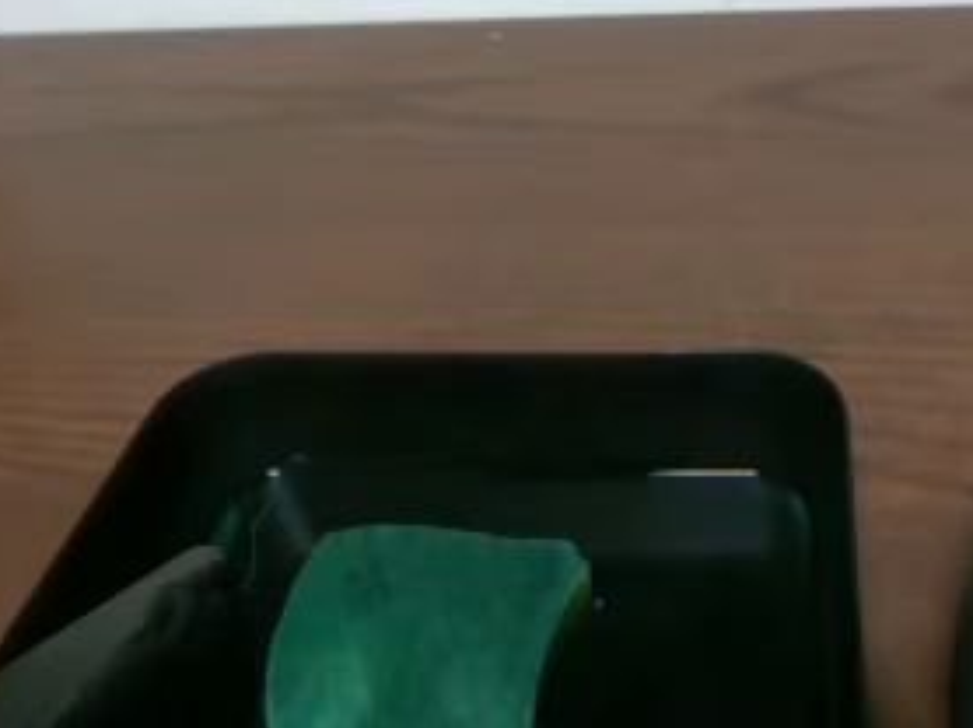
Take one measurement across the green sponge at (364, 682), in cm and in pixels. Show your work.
True span ≈ 6.1 cm
Opposite edges: (267, 682), (537, 682)
Span in the image = 537 − 267 = 270 px
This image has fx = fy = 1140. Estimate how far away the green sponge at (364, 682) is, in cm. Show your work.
Depth = focal length × true span / span in the image = 1140 × 6.1 / 270 = 25.8 cm
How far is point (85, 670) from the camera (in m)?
0.07
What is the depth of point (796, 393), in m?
0.30
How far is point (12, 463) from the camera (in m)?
0.36
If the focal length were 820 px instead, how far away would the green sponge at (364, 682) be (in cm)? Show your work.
Depth = focal length × true span / span in the image = 820 × 6.1 / 270 = 18.5 cm
